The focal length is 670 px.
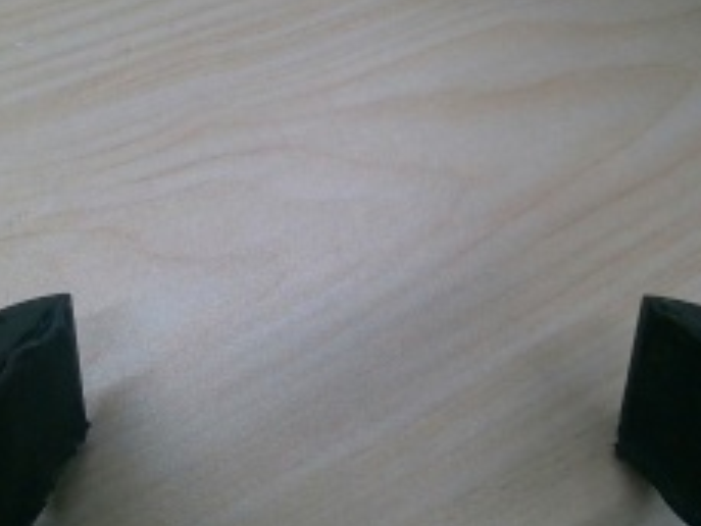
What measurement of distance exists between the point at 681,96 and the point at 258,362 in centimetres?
10.1

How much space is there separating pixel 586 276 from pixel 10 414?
9.3cm

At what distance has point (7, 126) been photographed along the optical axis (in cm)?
12.7

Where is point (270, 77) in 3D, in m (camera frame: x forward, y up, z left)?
(0.137, 0.038, 0.017)

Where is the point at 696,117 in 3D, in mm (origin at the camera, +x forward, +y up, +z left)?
(138, 28, -68)

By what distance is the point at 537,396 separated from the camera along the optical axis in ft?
0.347

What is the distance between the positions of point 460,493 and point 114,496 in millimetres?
51

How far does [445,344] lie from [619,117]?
0.062 m

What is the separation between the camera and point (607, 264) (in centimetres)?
11.9

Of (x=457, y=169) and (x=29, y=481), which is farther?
(x=457, y=169)

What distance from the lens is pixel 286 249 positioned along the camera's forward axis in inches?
4.59

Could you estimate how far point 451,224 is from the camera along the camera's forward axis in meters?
0.122

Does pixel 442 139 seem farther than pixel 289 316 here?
Yes

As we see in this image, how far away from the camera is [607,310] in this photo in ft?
0.376

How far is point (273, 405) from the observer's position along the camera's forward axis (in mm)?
102

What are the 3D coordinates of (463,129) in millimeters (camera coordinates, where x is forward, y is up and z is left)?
(133, 26, -22)

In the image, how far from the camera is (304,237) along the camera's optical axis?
118mm

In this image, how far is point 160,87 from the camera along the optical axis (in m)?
0.135

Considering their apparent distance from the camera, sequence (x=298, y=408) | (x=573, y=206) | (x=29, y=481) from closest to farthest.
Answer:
(x=29, y=481)
(x=298, y=408)
(x=573, y=206)

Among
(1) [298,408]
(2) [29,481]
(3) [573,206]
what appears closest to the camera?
(2) [29,481]

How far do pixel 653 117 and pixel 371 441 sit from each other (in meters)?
0.087

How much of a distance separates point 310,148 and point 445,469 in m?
0.064
